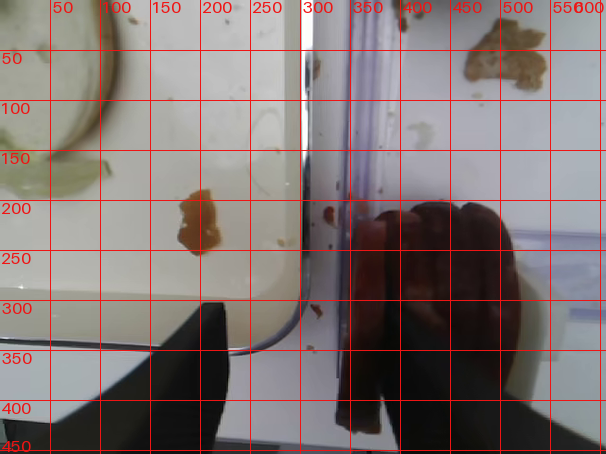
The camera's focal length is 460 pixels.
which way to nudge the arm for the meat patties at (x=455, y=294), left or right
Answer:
Right
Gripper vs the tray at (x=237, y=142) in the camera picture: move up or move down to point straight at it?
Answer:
Up
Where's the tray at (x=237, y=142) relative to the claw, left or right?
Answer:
Left
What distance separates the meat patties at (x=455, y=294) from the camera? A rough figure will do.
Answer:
122 mm
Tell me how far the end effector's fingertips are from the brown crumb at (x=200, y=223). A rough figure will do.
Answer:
72 mm
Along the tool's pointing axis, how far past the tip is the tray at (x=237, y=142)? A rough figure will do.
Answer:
62 mm
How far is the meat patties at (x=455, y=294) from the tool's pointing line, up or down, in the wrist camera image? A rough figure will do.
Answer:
Up 3 mm
